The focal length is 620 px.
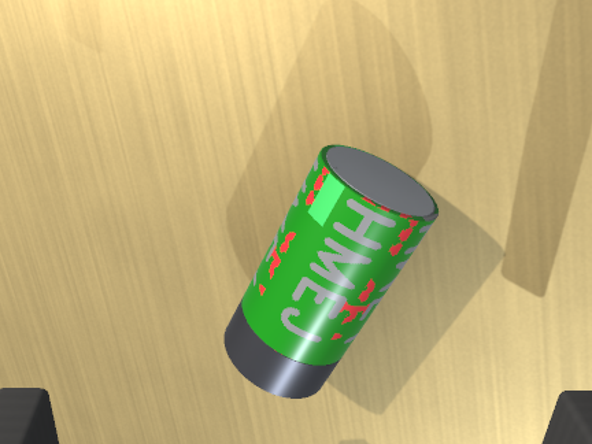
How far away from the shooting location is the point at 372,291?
0.121 meters

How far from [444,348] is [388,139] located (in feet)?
0.165

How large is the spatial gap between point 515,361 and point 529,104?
5.6cm

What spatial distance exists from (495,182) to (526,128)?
12mm

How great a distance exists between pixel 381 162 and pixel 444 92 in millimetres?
18

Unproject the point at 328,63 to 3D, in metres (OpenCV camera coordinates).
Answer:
(0.007, -0.033, 0.131)

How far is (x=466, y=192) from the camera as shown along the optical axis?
0.131 m

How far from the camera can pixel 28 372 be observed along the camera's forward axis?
0.193m

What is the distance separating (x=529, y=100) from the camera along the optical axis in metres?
0.122

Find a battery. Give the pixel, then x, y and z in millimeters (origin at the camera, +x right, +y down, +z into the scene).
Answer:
(326, 270), at (6, 9, 118)

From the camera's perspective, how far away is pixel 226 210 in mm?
150

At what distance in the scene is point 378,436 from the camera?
158mm

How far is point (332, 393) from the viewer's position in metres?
0.158

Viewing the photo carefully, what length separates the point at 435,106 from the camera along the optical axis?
0.127 meters

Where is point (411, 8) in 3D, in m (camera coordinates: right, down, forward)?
(0.022, -0.041, 0.123)
